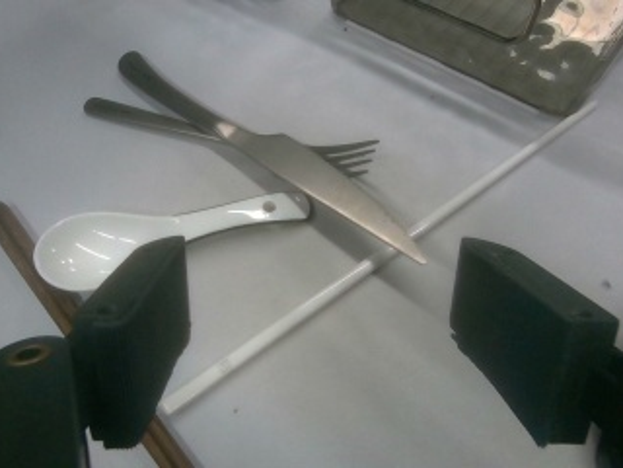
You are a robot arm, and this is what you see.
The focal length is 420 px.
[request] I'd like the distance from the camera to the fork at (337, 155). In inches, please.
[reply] 8.7
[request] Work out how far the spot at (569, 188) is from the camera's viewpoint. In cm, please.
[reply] 20.0
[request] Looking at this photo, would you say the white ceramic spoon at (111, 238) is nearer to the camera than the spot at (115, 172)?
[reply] yes
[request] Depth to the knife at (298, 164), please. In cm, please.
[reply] 20.3
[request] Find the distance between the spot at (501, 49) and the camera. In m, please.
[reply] 0.202
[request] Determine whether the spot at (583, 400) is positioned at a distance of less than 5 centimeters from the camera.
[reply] no
